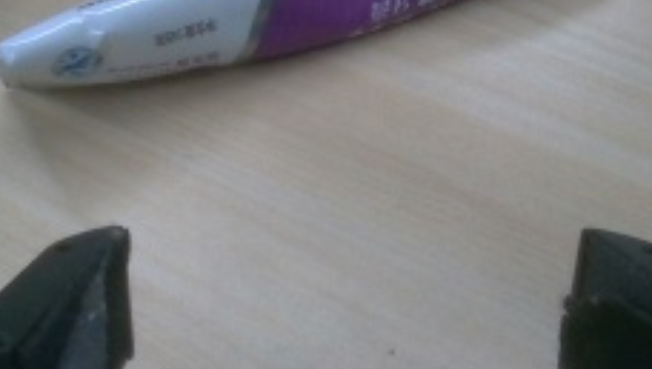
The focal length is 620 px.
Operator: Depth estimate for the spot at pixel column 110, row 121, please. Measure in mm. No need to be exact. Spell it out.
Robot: one hundred seventy-two millimetres
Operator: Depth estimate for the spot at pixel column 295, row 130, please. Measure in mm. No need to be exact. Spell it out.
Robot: one hundred seventy millimetres
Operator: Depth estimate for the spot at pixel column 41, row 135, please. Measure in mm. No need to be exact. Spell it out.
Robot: one hundred sixty-nine millimetres
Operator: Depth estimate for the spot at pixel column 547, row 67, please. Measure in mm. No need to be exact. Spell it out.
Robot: one hundred eighty-two millimetres
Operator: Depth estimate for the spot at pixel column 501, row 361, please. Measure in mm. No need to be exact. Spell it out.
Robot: one hundred thirty-four millimetres
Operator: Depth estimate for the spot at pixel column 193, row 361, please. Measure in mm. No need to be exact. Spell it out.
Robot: one hundred thirty-three millimetres
